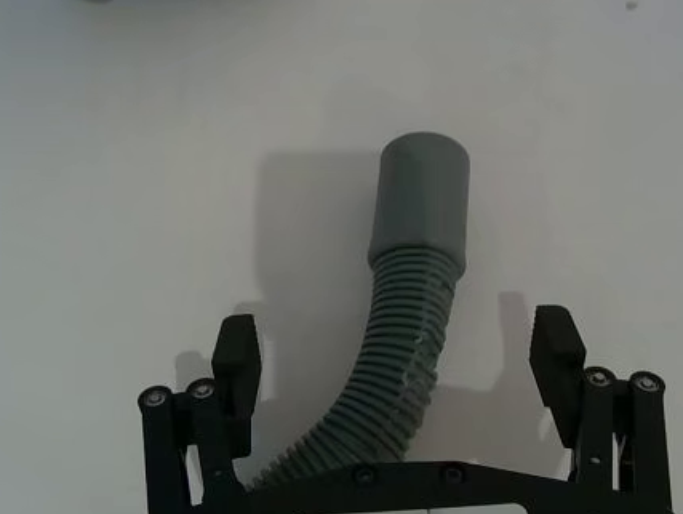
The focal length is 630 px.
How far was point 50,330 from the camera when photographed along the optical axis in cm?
20.2

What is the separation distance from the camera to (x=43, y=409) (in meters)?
0.19

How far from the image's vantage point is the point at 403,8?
0.25m

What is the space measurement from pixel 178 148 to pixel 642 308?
168 millimetres

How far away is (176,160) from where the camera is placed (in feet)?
0.75

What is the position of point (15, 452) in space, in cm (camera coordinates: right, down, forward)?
(-9.6, 5.7, 18.7)

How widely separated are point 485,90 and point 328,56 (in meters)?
0.06

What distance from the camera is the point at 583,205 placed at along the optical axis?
0.21 m

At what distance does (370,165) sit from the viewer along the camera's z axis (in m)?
0.23

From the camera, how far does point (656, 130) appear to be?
8.92 inches

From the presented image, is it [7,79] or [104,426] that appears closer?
[104,426]

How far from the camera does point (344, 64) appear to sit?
0.798 feet

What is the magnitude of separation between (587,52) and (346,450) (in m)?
0.18

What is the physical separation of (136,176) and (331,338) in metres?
0.09

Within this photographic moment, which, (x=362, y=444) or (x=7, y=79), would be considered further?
(x=7, y=79)

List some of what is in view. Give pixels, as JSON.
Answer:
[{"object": "long pipe", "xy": [394, 370]}]

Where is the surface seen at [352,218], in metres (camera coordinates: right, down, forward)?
(0.004, -0.013, 0.216)
